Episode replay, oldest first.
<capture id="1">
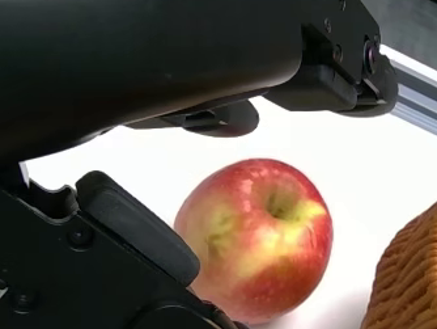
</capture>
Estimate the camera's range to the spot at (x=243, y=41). The spot at (x=243, y=41) sits about 0.083 m away.
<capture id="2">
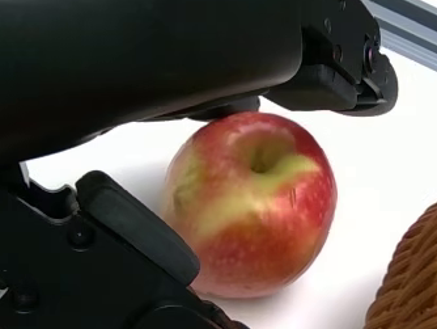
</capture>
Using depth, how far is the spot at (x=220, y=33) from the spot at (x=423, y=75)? I'd say 0.299 m.
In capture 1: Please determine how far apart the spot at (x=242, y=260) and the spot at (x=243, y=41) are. Straight line: 0.103 m.
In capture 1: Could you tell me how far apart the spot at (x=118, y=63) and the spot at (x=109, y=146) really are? Straight line: 0.220 m.
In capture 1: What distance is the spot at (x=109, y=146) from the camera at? Its depth is about 0.285 m.
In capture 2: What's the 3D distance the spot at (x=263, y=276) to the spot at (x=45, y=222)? ~0.094 m
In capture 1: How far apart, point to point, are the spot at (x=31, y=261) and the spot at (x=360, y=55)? Approximately 0.099 m.
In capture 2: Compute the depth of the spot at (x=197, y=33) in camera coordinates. Around 0.077 m.
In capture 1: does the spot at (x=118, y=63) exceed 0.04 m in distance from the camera yes
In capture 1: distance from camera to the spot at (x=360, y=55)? That's 0.142 m.
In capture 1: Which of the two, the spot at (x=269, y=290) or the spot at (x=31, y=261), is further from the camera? The spot at (x=269, y=290).
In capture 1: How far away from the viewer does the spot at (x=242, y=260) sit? That's 0.173 m.
